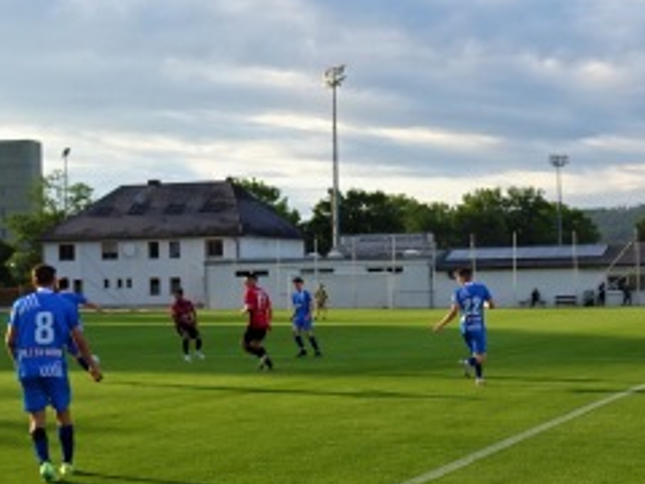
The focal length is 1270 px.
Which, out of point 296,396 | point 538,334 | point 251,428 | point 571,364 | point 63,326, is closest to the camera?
point 63,326

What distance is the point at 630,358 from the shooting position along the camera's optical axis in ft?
77.4

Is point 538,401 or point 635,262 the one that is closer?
point 538,401

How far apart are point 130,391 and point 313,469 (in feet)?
29.8

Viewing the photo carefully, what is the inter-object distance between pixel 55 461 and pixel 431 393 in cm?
677

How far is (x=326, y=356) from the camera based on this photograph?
87.5 ft

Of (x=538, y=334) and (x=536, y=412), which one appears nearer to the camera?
(x=536, y=412)

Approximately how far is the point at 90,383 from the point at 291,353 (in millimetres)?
7430

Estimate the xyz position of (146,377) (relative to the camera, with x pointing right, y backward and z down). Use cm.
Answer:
(-297, -2234, 231)

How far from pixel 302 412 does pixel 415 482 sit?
563 centimetres

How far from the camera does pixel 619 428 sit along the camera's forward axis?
13.2m

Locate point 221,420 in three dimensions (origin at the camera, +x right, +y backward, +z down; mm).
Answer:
(-1160, -15247, 2092)

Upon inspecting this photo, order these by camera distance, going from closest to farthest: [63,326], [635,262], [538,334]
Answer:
[63,326]
[538,334]
[635,262]

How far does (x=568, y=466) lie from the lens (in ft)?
35.4

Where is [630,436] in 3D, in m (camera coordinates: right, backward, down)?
(3.07, -12.54, 1.96)

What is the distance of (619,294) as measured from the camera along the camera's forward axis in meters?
72.8

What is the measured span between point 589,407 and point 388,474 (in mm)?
5437

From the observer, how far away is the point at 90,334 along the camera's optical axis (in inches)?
1612

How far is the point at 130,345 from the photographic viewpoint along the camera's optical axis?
33317 mm

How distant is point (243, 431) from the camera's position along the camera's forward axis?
555 inches

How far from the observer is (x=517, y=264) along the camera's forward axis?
259 ft

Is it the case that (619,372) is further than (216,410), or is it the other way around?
(619,372)

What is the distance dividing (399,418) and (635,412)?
9.06 feet
